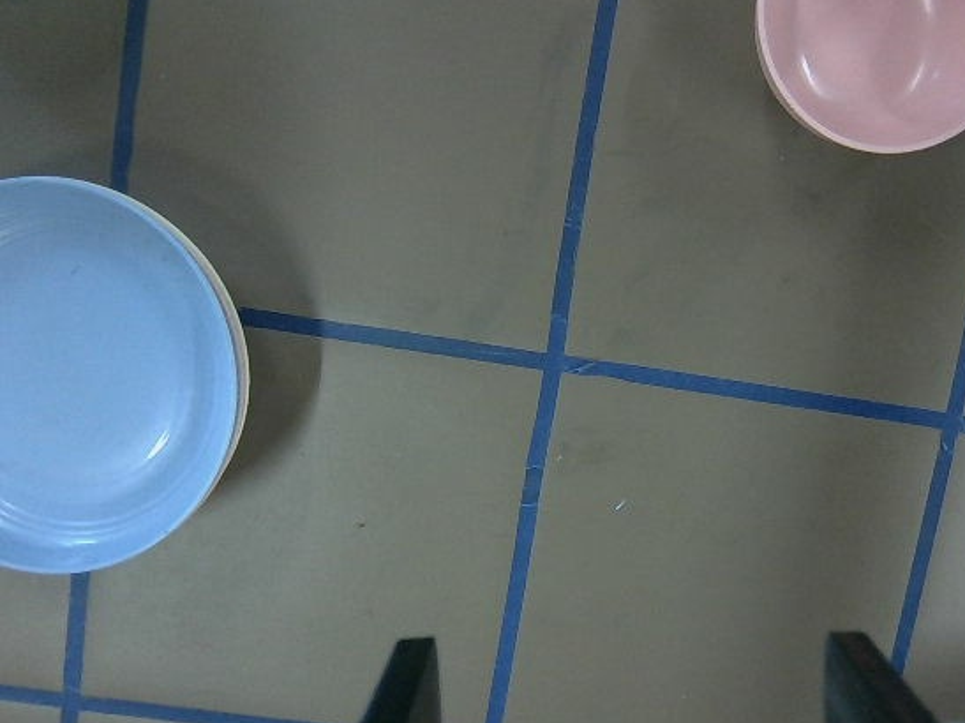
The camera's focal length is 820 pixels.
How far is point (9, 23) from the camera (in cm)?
42.5
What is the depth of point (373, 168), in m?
0.45
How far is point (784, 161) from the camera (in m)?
0.46
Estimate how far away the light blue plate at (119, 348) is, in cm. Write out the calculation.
Actual size ≈ 18.5 cm
Edge pixels: (122, 196), (122, 559)
Size in the image = 559 - 196 = 363 px
Distance from the camera = focal length × actual size / size in the image = 820 × 18.5 / 363 = 41.8 cm
